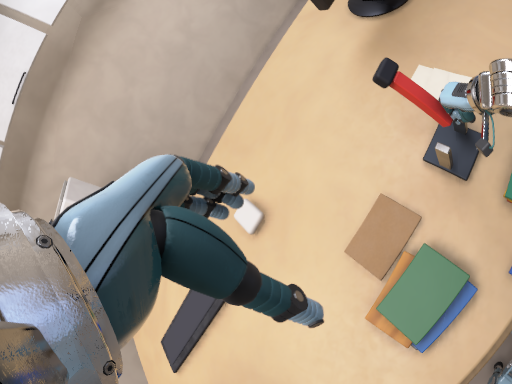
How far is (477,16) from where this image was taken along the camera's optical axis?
1.527 feet

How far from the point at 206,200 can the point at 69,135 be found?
2586mm

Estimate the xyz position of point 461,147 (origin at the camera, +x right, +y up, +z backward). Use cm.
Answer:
(48.7, 10.5, -47.1)

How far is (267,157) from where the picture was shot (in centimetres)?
97.0

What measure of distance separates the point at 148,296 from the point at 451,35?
0.947m

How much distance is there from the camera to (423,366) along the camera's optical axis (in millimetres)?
392

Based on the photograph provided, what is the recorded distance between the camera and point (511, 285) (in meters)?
0.317

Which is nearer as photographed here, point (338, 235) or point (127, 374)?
point (338, 235)

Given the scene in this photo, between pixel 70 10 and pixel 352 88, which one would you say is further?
pixel 70 10

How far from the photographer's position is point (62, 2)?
1119 millimetres

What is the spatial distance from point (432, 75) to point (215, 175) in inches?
29.46

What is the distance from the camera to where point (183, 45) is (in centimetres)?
221.8

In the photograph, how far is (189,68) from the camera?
7.759ft

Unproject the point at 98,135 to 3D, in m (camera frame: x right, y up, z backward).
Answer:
(-1.543, 0.554, -2.166)

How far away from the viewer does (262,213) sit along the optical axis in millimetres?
873

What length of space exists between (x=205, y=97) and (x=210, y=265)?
277.7 centimetres

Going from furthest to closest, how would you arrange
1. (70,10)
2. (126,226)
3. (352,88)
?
(70,10) → (352,88) → (126,226)

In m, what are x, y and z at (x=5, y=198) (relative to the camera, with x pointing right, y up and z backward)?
(-2.603, -0.068, -1.784)

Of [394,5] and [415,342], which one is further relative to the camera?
[394,5]

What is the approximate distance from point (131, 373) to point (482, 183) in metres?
2.799

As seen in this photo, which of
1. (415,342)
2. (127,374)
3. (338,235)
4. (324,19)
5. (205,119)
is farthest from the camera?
(205,119)

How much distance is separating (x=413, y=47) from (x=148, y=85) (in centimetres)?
230.3

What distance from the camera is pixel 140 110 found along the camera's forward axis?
2.298m
